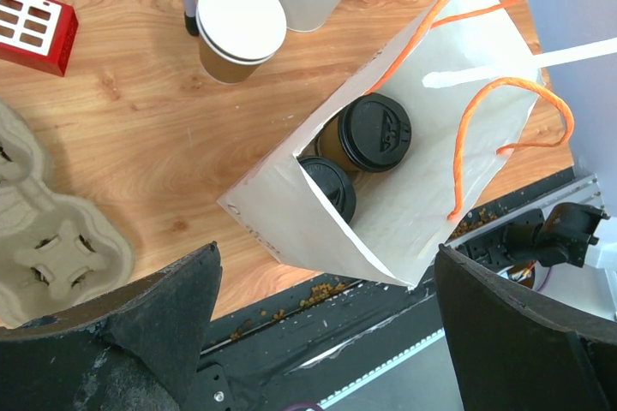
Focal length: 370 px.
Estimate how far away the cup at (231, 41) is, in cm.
37.0
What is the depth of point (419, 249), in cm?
24.8
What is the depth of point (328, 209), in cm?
22.3
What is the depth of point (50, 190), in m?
0.311
